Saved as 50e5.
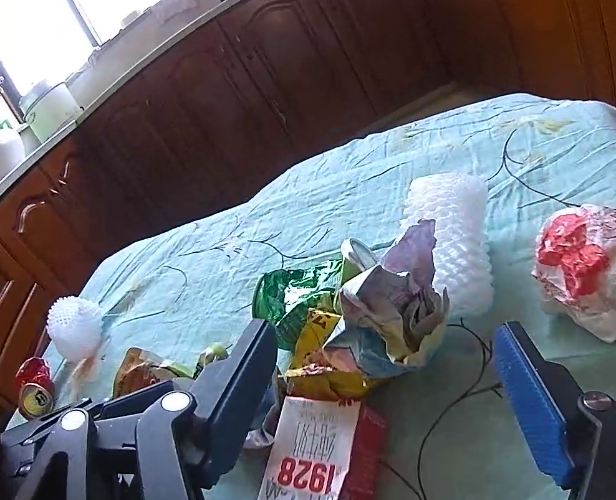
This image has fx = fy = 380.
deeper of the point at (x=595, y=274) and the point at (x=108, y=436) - the point at (x=595, y=274)
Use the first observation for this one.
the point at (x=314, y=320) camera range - 20.2 cm
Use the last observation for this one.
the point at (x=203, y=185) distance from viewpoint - 153.4 cm
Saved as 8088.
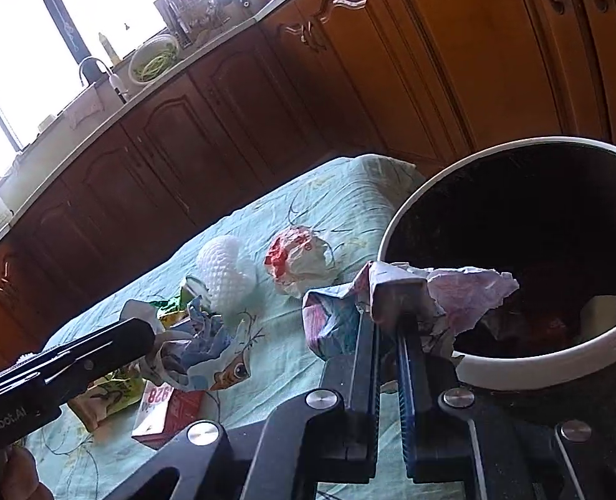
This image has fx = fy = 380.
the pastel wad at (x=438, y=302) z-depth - 12.1 cm
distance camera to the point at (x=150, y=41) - 166.9 cm
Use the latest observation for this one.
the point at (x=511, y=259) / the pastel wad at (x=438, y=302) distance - 23.5 cm
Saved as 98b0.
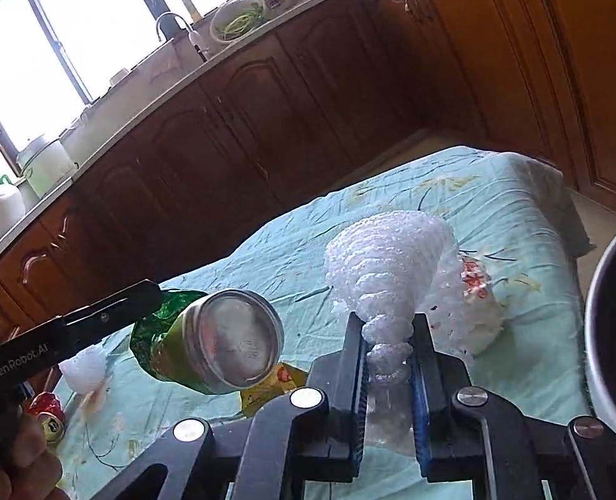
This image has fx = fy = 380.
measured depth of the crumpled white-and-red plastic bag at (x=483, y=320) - 20.5 cm
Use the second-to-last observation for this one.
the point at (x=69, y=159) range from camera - 136.0 cm
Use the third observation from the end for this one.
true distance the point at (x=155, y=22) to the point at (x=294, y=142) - 101.1 cm
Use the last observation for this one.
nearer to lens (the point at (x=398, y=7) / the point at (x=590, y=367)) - the point at (x=590, y=367)
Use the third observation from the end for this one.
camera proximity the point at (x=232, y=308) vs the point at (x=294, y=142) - the point at (x=232, y=308)
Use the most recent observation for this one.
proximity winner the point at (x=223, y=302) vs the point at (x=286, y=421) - the point at (x=286, y=421)
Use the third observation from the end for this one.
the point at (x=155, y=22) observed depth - 156.4 cm
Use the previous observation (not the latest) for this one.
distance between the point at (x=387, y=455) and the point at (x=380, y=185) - 30.1 cm
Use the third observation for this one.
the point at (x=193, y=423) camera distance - 7.7 cm
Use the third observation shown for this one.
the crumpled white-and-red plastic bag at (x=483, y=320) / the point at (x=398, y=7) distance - 119.5 cm
